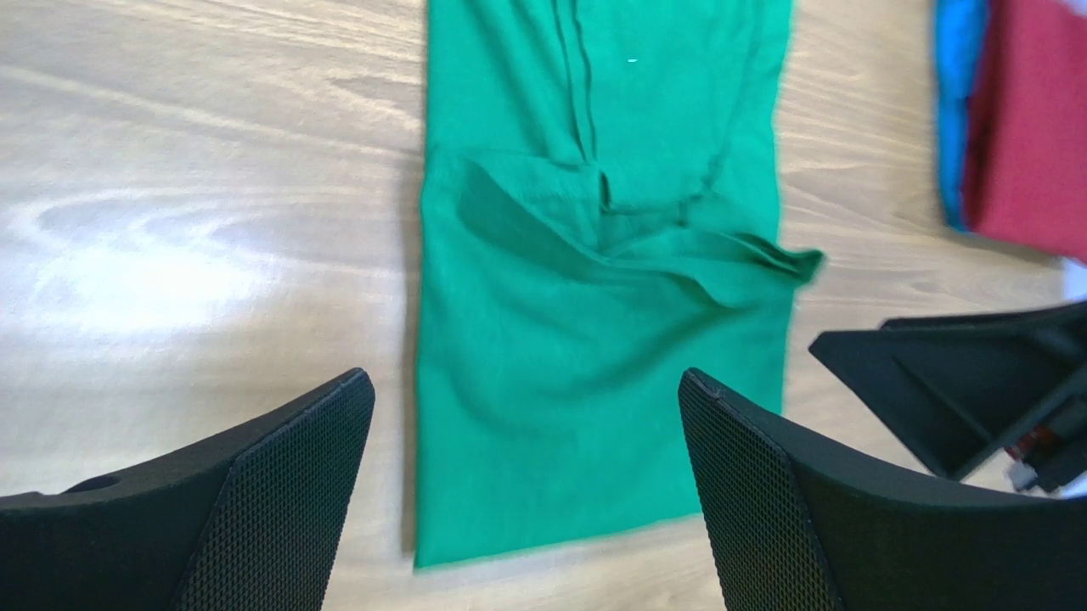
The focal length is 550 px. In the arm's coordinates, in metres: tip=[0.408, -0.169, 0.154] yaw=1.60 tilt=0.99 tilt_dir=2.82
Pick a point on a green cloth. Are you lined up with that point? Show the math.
Green cloth: at (609, 274)
Going straight down, the gripper lands at: (412, 361)
Offset right in the image ≈ 0.106 m
Offset up in the image ≈ 0.045 m
Image right, in the arm's axes = (cos(yaw), sin(yaw)) = (cos(1.60), sin(1.60)) = (-0.029, 1.000)
Image up, in the arm's axes = (-sin(yaw), cos(yaw)) = (-1.000, -0.029)
Move = offset right · image right + offset up · image up = 0.106 · (-0.029, 1.000) + 0.045 · (-1.000, -0.029) = (-0.048, 0.105) m
Goal = tip + move = (0.408, -0.169) + (-0.048, 0.105) = (0.360, -0.064) m
Length of the move = √((-0.048)² + 0.105²) = 0.115 m
Lined up (within 0.02 m)? 0.115 ≥ 0.02, so no
